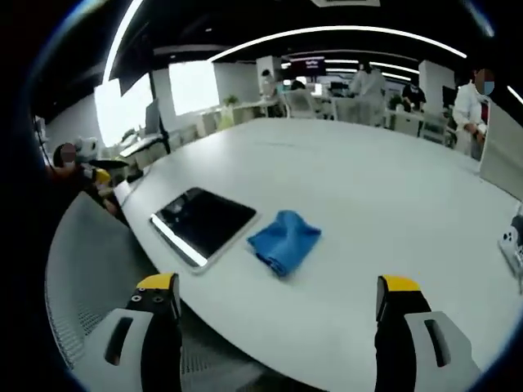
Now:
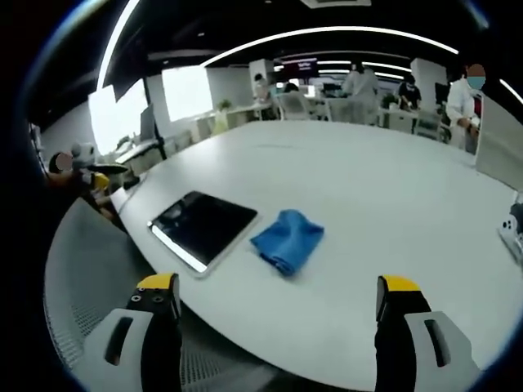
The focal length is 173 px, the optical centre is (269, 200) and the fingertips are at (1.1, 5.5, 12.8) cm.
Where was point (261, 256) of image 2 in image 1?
[257, 256]
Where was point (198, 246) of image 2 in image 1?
[198, 240]
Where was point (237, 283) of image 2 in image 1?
[233, 281]
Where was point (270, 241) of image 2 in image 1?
[267, 241]
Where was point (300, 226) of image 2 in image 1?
[296, 228]
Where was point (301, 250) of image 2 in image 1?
[297, 251]
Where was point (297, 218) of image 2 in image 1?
[294, 219]
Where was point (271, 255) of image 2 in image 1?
[267, 255]
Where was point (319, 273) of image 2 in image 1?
[314, 275]
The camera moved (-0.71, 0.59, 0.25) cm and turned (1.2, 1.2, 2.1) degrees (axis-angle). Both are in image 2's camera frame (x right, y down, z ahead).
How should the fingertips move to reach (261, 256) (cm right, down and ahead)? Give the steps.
Match in image 1: (257, 256)
Lens distortion: small
Without the rotation = (257, 256) rotated by (-1.2, -1.2, -2.1) degrees = (255, 261)
Parallax in x = 255 - 261 = -6 px, too small to triangulate
Depth: about 23.6 cm
Right of the camera: about -1.2 cm
Down from the camera: about 8.0 cm
Offset = (right, down, depth) - fingertips = (-1.2, 8.0, 23.6) - (1.1, 5.5, 12.8) = (-2.3, 2.5, 10.8) cm
If I closed now, would that point be between the fingertips? no
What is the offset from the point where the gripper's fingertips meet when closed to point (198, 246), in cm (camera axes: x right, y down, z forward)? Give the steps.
Match in image 1: (198, 240)
Lens distortion: small
Without the rotation = (198, 240) rotated by (-1.2, -1.2, -2.1) degrees = (195, 247)
Parallax in x = 195 - 198 = -3 px, too small to triangulate
Depth: about 26.0 cm
Right of the camera: about -11.7 cm
Down from the camera: about 7.6 cm
Offset = (right, down, depth) - fingertips = (-11.7, 7.6, 26.0) - (1.1, 5.5, 12.8) = (-12.8, 2.1, 13.2) cm
If I closed now, would that point be between the fingertips? no
